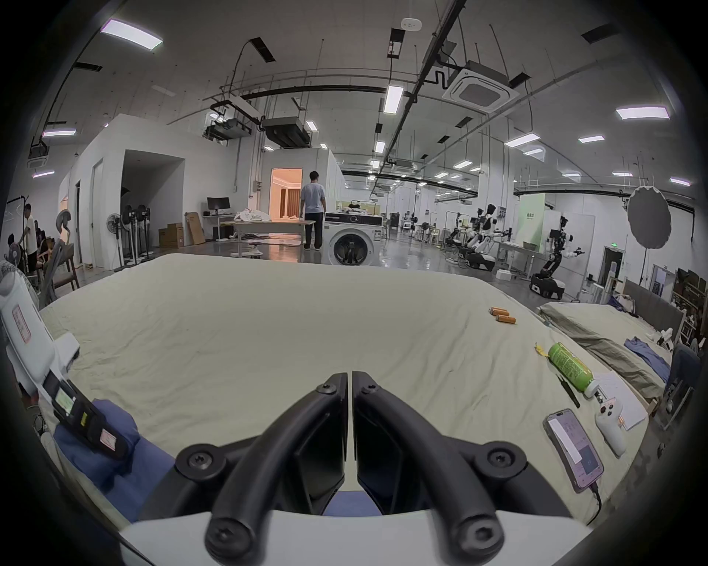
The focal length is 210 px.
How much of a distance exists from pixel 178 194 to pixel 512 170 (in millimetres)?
9965

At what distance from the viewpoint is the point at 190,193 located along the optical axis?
4.047 meters

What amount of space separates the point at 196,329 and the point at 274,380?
258mm

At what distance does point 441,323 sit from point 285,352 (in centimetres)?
39.7

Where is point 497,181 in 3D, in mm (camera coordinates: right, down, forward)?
(4679, -3340, 5279)

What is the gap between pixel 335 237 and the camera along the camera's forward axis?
205.2cm

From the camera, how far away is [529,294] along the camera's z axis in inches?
111.20

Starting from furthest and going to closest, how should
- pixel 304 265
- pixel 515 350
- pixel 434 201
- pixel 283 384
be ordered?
pixel 434 201 → pixel 304 265 → pixel 515 350 → pixel 283 384

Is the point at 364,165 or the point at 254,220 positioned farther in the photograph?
the point at 364,165

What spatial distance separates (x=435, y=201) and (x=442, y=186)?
27.18 inches

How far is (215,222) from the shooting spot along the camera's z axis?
5.107 m

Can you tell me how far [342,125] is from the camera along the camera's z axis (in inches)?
291.48

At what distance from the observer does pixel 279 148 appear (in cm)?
594.7

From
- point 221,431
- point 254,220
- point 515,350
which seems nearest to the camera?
point 221,431

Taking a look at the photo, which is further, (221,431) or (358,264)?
(358,264)

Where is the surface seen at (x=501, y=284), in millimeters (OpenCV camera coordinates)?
(2736, 11, 3281)

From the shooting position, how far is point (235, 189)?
18.349ft

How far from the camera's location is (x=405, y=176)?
7.260 meters

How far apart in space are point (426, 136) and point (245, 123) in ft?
23.569

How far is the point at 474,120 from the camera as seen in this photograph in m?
5.355

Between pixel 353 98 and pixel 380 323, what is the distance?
8.222 meters

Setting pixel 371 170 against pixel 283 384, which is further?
pixel 371 170

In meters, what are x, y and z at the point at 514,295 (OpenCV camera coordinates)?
(2.519, 0.190, 2.683)
